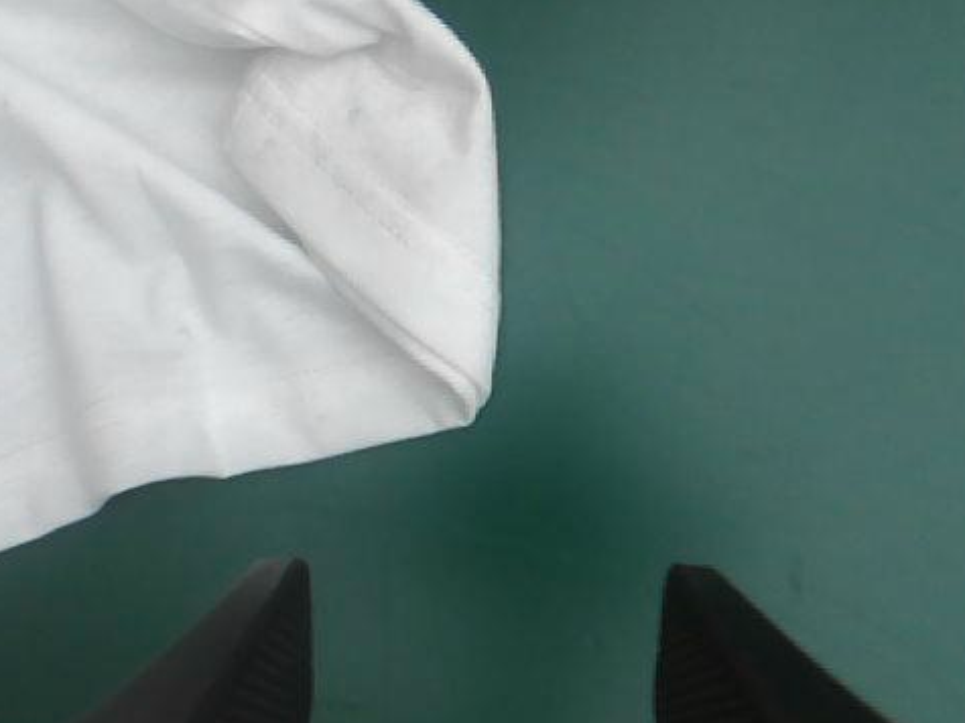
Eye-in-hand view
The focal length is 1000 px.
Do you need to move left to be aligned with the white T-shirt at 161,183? Yes
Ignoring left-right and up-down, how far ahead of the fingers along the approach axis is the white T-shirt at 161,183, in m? 0.135 m forward.
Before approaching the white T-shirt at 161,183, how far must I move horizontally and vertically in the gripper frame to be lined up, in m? 0.076 m left, 0.031 m up.
